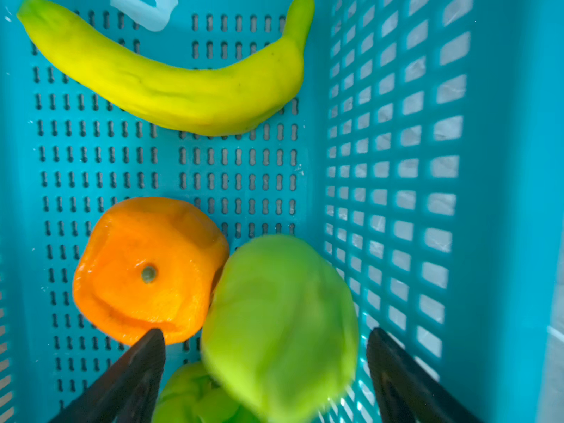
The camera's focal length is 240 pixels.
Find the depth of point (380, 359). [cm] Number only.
9
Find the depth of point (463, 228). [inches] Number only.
3
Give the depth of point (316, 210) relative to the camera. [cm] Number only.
16
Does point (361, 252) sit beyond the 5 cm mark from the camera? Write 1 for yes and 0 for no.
1
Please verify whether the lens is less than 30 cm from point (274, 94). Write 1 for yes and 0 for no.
1
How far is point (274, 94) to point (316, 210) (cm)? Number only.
7
